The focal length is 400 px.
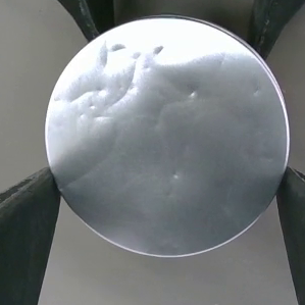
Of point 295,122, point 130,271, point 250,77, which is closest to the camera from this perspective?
point 250,77

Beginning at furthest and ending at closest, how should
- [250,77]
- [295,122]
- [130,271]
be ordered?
[130,271], [295,122], [250,77]

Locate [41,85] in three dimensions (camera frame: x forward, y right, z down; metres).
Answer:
(0.207, -0.057, -0.035)

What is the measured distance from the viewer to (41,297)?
0.775 ft

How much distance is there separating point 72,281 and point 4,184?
65mm

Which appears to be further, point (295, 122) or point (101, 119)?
point (295, 122)

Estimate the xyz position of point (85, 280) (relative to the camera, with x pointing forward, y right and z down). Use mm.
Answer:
(229, -37, 71)

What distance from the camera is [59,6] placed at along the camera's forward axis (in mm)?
196

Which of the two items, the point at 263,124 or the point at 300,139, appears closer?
the point at 263,124

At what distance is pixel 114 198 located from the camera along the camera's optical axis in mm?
140

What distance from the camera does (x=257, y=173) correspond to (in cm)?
13.1

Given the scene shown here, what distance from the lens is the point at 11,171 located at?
0.221m

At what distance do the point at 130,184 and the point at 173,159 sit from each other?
0.69 inches

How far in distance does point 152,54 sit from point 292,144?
98 millimetres

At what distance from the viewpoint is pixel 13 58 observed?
206 millimetres

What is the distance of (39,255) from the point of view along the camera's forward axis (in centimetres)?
13.0

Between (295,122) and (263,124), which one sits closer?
(263,124)

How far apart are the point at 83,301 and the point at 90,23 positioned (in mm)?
155

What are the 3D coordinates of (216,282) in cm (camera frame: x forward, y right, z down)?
(21.7, 3.5, 7.0)

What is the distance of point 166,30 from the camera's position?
0.127 meters

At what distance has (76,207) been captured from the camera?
5.62 inches

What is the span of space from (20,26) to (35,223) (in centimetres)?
11.9
